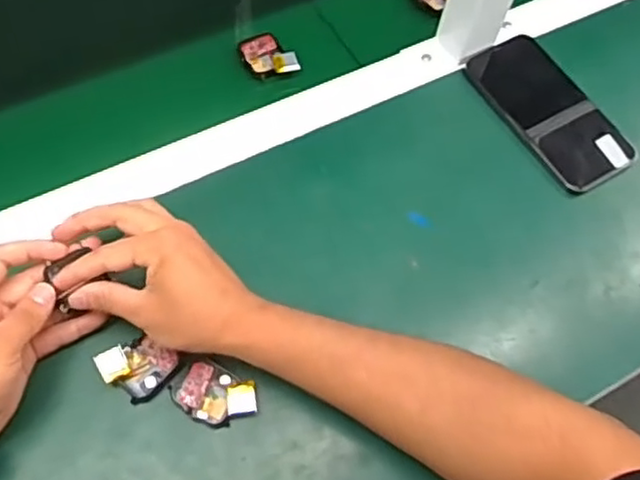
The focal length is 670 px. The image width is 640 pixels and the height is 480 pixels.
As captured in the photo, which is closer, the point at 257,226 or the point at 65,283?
the point at 65,283

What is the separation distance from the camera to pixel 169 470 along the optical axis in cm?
44.2

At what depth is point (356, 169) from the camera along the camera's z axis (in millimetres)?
552

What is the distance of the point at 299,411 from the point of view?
463 millimetres

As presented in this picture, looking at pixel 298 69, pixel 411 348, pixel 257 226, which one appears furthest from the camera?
pixel 298 69

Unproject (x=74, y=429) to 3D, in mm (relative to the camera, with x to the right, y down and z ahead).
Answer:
(-164, 127, 448)

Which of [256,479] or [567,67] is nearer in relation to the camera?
[256,479]

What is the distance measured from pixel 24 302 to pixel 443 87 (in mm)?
379

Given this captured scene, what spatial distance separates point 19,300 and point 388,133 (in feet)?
1.02

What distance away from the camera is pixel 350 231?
53.2 centimetres

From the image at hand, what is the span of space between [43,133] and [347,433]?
36.5 centimetres

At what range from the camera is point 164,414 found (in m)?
0.46

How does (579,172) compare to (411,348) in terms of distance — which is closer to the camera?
(411,348)

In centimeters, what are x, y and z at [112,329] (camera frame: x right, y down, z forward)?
(-14.7, 6.4, 47.5)

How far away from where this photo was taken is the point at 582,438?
0.39 metres

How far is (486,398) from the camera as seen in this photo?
0.41 m

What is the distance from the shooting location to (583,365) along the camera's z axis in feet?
1.61

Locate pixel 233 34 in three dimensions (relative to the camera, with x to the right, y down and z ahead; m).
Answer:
(-0.077, -0.183, 0.596)

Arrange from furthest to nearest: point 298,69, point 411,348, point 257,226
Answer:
point 298,69
point 257,226
point 411,348

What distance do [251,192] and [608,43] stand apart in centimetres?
36.4

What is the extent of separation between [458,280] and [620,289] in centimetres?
12.5

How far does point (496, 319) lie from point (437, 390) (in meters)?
0.12

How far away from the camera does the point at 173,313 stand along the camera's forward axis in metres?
0.42
